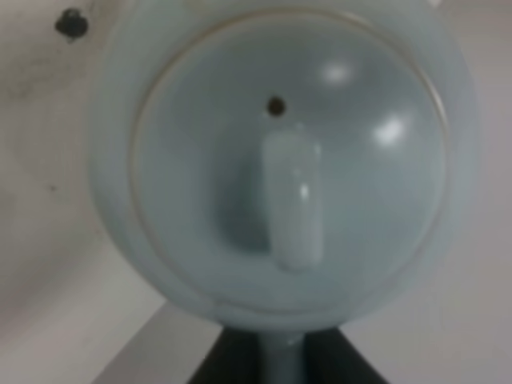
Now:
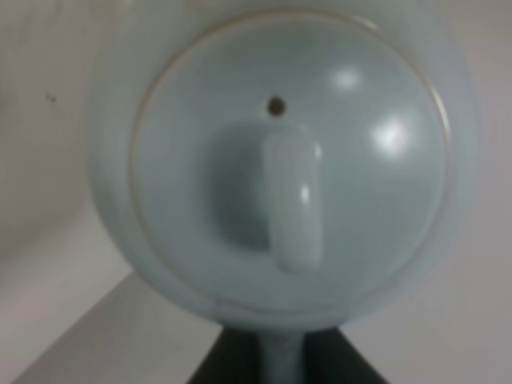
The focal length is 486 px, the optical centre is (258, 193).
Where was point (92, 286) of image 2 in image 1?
[105, 337]
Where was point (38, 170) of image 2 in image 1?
[41, 245]
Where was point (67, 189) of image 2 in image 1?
[71, 256]
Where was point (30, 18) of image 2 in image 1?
[19, 120]
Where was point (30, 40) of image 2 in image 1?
[21, 138]
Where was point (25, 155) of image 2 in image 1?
[27, 235]
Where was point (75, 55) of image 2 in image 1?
[66, 142]
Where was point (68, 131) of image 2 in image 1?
[66, 207]
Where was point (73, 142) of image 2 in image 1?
[72, 215]
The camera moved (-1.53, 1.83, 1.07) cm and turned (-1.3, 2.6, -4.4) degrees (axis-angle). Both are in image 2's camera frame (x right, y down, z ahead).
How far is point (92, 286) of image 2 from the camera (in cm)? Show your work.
In image 1: (105, 337)
Lens distortion: small
With the camera's turn undone = (105, 337) rotated by (1.3, -2.6, 4.4) degrees = (71, 314)
Disparity in y = 314 − 286 = 28 px
Pixels from centre = 314 − 193 = 121 px
Depth = (focal length × move down − pixels from centre × move ahead) ÷ disparity = (486 × 1.83 − 121 × 1.07) ÷ 28 = (889.38 − 129.47) ÷ 28 = 759.91 ÷ 28 = 27.1 cm
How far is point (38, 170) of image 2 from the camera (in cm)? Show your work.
In image 1: (41, 245)
Lens distortion: small
With the camera's turn undone = (41, 245) rotated by (1.3, -2.6, 4.4) degrees = (11, 217)
Disparity in y = 217 − 170 = 47 px
Pixels from centre = 217 − 193 = 24 px
Depth = (focal length × move down − pixels from centre × move ahead) ÷ disparity = (486 × 1.83 − 24 × 1.07) ÷ 47 = (889.38 − 25.68) ÷ 47 = 863.7 ÷ 47 = 18.4 cm
